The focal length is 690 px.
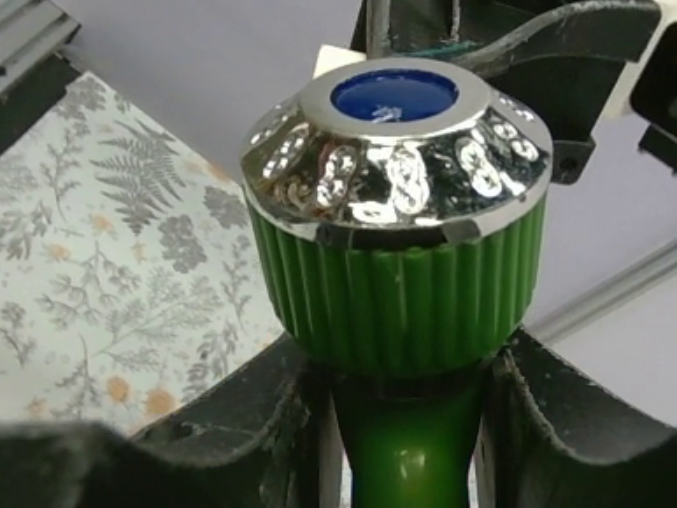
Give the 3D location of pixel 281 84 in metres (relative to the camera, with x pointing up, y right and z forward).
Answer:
(0.198, -0.065, 0.807)

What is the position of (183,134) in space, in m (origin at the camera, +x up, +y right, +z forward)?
(0.150, -0.191, 0.874)

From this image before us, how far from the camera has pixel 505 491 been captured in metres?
0.077

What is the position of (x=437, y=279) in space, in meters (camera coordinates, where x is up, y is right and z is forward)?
(-0.003, 0.011, 0.077)

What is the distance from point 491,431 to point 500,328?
0.044ft

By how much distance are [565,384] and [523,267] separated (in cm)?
1.8

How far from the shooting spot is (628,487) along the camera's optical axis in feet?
0.140

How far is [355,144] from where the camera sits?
76 millimetres

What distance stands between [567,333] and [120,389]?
0.628 metres

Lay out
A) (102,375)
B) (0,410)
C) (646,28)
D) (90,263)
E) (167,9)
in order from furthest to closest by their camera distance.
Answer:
1. (167,9)
2. (90,263)
3. (102,375)
4. (0,410)
5. (646,28)

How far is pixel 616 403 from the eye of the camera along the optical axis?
0.268 ft

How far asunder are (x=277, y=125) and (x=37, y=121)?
67.3 cm

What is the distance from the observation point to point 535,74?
0.247 m

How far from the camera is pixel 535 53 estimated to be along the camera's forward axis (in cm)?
20.8

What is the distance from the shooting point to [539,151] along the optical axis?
0.081 meters

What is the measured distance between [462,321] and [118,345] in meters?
0.571

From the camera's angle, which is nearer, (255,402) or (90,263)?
(255,402)

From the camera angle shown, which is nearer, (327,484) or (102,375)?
(327,484)

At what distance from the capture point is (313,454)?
8.8 centimetres

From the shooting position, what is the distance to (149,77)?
2.722ft

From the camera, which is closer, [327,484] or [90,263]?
[327,484]

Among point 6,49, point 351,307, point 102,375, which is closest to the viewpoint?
point 351,307
